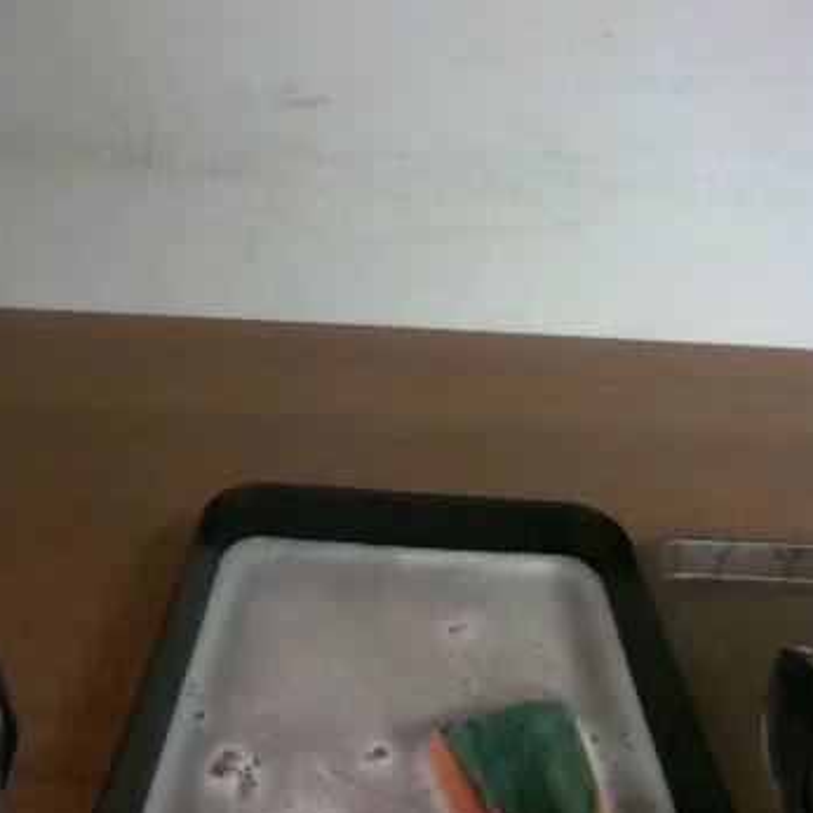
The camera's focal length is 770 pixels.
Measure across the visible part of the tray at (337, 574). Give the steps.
Actual size ≈ 19.7 cm
Opposite edges: (151, 664), (673, 664)
Size in pixels = 673 - 151 = 522 px
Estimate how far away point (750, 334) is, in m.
0.648
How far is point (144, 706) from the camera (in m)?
0.264
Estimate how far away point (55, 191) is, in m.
0.567
